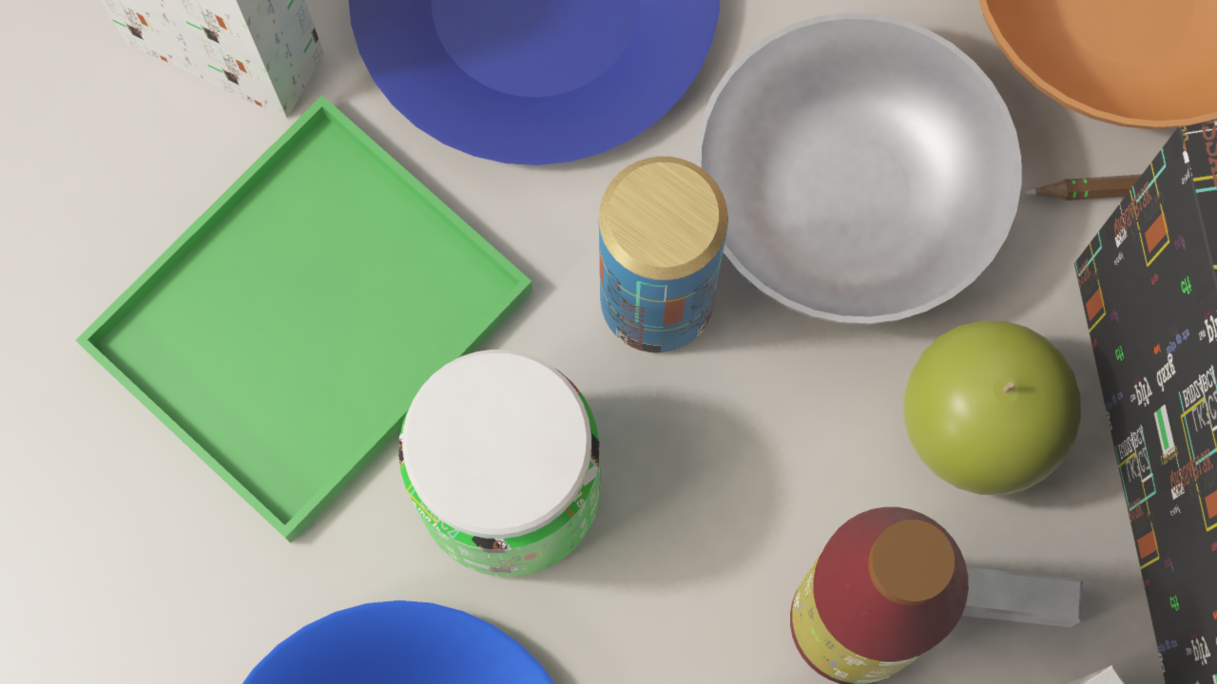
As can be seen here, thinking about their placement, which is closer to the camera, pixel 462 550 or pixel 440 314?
pixel 462 550

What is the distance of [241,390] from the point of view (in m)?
0.978

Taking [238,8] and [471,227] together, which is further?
[471,227]

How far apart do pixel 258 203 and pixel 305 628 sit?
205mm

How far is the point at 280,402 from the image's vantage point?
97.7 centimetres

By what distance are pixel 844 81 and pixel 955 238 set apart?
93 mm

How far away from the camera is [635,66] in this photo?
1.011m

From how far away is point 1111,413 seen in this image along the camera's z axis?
0.969m

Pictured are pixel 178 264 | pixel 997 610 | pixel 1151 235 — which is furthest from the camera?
pixel 178 264

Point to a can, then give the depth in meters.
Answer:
(660, 253), 0.858 meters

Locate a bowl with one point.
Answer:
[860,167]

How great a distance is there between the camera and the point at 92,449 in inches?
38.37

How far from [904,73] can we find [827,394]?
0.516 ft

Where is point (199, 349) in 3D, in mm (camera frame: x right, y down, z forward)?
(-190, 3, 983)

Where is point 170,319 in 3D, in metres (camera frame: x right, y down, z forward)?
(-0.204, -0.010, 0.987)

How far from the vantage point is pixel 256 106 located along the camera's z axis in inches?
39.98

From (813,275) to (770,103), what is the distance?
86 mm

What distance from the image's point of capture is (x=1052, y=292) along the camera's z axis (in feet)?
3.256

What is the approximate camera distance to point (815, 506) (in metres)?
0.968
